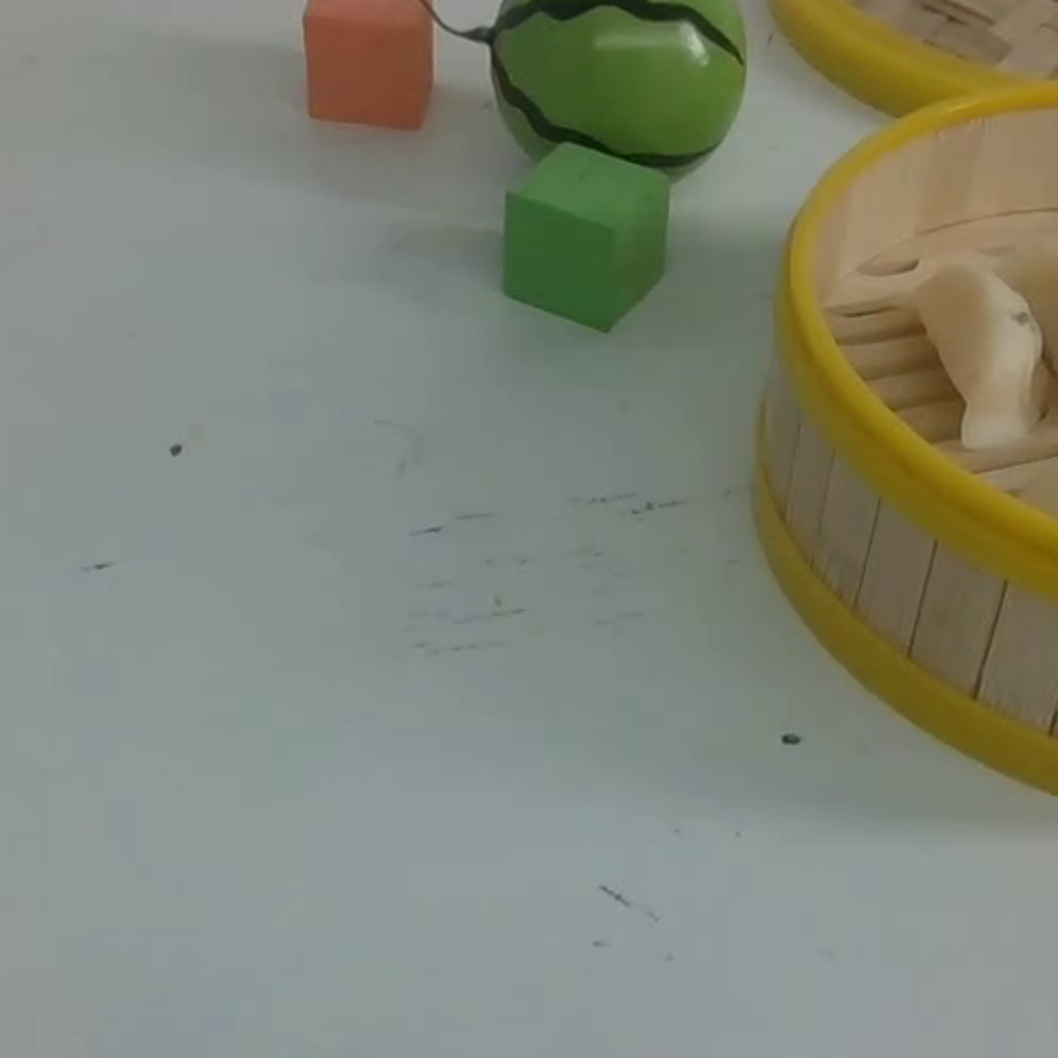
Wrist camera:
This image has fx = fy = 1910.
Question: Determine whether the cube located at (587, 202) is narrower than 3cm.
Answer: Nope.

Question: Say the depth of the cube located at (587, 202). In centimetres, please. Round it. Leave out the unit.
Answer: 53

